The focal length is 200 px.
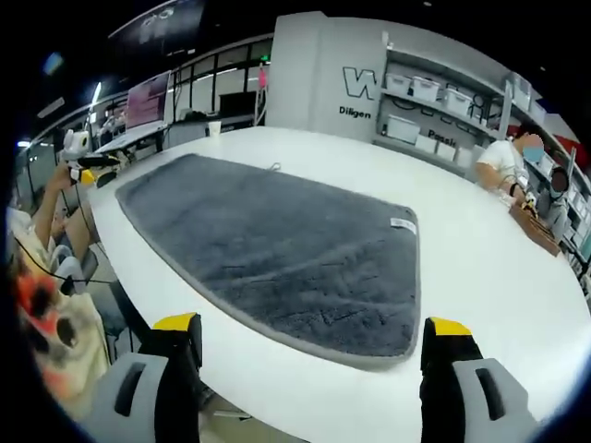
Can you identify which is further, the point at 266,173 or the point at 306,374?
the point at 266,173

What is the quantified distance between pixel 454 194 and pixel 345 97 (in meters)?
2.40

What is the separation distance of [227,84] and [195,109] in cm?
131.5

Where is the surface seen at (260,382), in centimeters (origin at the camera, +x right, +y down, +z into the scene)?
(-3.6, 12.5, 12.0)

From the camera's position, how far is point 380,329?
0.16 m

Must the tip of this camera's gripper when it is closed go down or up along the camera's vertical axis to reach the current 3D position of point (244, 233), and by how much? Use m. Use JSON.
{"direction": "up", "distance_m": 0.049}

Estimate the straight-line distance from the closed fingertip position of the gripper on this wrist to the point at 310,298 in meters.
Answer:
0.07

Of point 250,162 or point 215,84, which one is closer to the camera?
point 250,162

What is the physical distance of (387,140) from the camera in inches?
76.10

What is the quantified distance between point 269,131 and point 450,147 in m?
2.08

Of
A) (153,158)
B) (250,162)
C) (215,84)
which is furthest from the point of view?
(215,84)

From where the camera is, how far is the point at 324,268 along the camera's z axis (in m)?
0.22

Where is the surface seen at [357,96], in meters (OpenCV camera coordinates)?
(0.723, -1.833, 2.163)

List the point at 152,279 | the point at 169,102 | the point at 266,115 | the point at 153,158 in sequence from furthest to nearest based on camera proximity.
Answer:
the point at 169,102
the point at 266,115
the point at 153,158
the point at 152,279

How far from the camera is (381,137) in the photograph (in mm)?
1941

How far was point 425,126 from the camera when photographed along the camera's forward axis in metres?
1.99

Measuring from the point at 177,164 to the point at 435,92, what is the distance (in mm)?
2236

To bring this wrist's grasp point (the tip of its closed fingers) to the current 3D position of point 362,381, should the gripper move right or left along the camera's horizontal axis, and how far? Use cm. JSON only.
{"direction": "right", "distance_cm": 3.8}

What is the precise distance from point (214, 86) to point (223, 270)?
4.99 meters

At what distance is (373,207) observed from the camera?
364 mm

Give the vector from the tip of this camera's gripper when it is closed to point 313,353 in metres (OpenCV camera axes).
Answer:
(-0.004, 0.054, 0.019)

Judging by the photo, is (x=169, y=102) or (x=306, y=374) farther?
(x=169, y=102)

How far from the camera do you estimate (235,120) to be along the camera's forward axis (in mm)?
2378

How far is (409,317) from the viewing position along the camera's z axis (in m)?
0.17

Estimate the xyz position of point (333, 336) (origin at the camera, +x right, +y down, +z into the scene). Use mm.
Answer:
(26, 99, 160)

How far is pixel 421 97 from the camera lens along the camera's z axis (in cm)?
140.3

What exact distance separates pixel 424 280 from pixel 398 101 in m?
2.70
